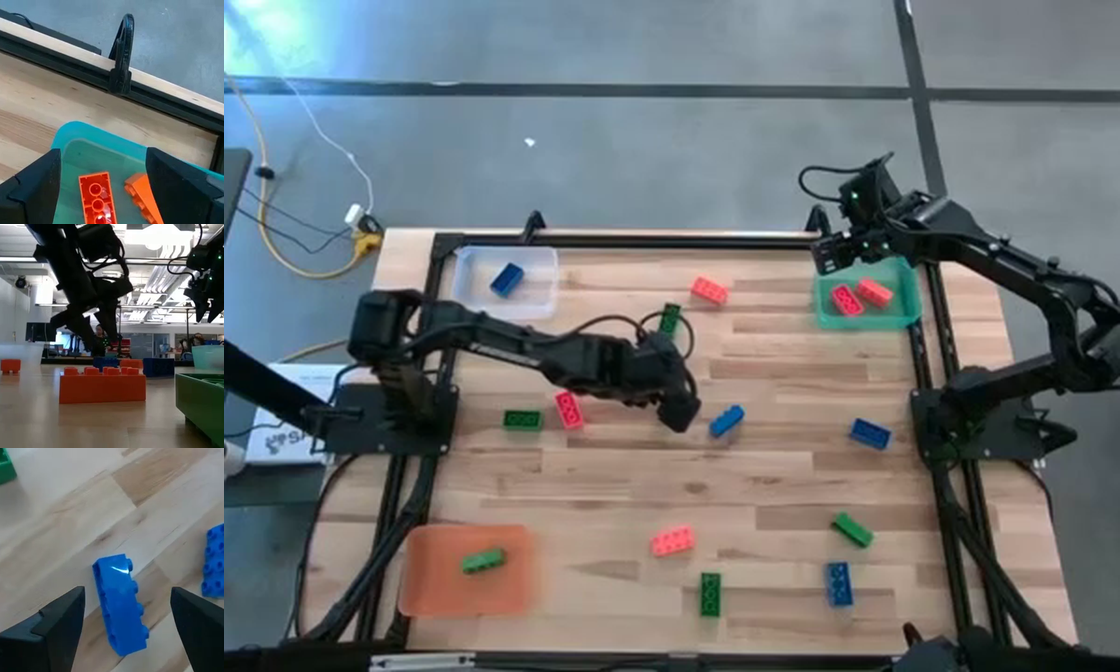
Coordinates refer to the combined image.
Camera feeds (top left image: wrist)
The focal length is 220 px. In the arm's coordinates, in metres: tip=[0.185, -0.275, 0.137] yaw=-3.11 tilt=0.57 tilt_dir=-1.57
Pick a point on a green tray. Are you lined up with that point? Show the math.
Green tray: pixel (81, 142)
Spot straight below the gripper: (91, 161)
Gap right in the image ~ -0.011 m
Gap up in the image ~ 0.022 m
Image right, in the arm's axes = (cos(yaw), sin(yaw)) = (cos(-3.11), sin(-3.11)) = (-1.000, -0.032)
Image up, in the arm's axes = (-sin(yaw), cos(yaw)) = (0.032, -1.000)
Move = gap right * image right + gap up * image up = -0.011 * (-1.000, -0.032) + 0.022 * (0.032, -1.000) = (0.012, -0.022) m
New position = tip + move = (0.185, -0.275) + (0.012, -0.022) = (0.197, -0.297) m
Distance to move = sqrt(0.012**2 + (-0.022)**2) = 0.025 m
Lined up (within 0.02 m)? 0.025 >= 0.02, so no
